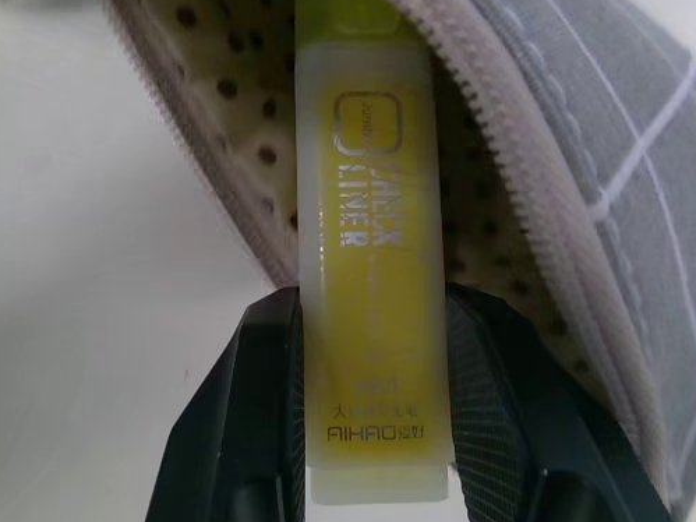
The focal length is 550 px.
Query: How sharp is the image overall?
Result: Slightly blurry and soft
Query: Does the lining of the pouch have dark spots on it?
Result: Yes, the lining has dark spots on it.
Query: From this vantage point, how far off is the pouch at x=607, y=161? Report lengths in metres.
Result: around 0.076 meters
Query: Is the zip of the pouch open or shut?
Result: It is open
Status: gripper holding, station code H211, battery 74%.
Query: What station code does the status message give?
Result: H211
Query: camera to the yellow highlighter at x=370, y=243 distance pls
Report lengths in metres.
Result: around 0.089 meters
